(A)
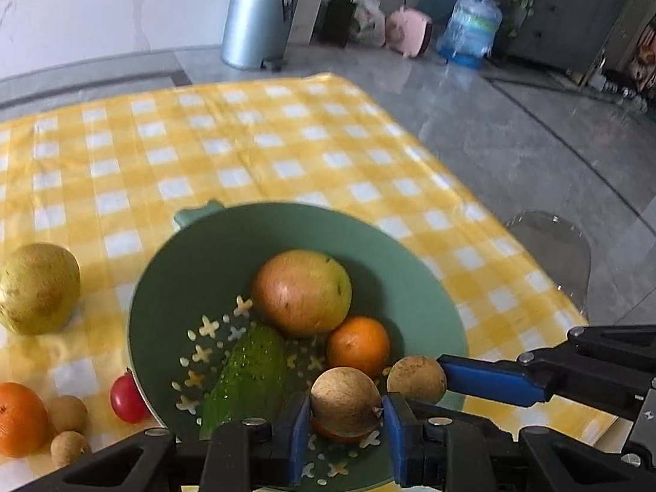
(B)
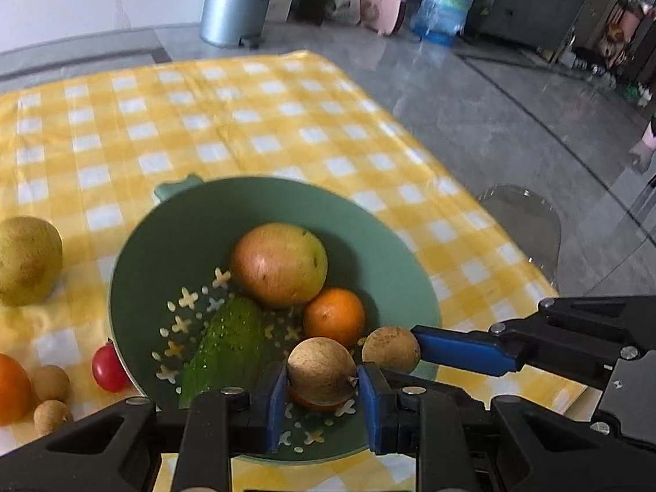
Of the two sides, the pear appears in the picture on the left.
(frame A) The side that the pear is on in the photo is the left.
